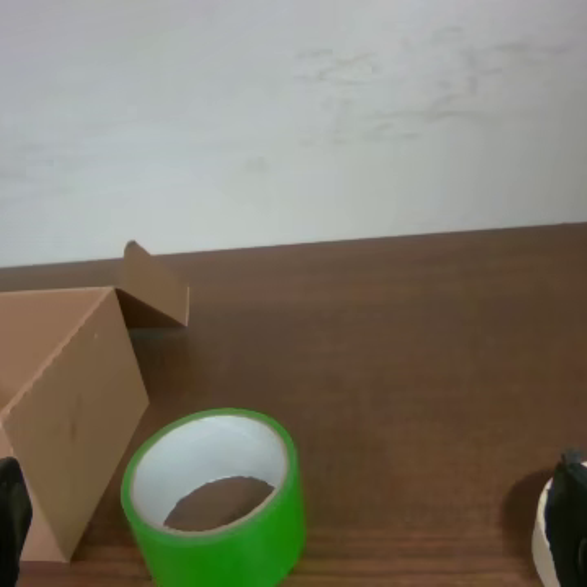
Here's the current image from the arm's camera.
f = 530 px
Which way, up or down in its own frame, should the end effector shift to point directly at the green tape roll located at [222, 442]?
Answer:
The gripper should go down.
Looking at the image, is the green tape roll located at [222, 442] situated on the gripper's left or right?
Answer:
Hmm, left.
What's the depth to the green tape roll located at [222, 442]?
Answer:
It's about 30.6cm away.
